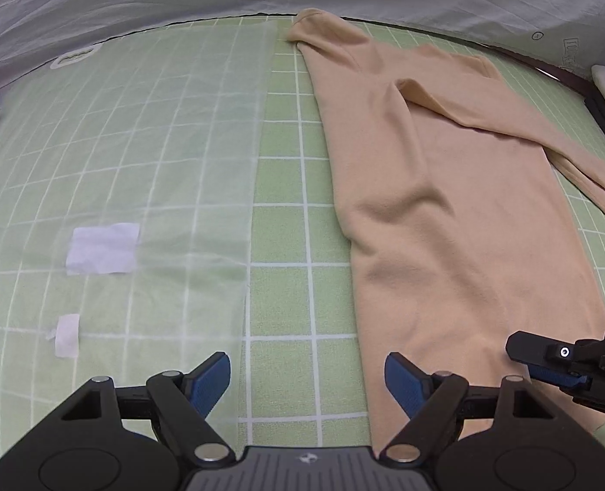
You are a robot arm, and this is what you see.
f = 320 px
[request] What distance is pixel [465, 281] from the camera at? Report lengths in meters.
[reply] approximately 0.194 meters
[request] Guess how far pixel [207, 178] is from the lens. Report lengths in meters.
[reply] approximately 0.237 meters
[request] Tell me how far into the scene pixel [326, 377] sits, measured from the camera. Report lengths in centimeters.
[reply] approximately 17.3 centimeters
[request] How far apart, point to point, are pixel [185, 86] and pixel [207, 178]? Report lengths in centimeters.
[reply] approximately 14.4 centimeters
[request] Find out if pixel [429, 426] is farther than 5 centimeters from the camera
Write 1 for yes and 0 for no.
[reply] 1
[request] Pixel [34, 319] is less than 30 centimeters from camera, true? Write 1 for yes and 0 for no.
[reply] 1
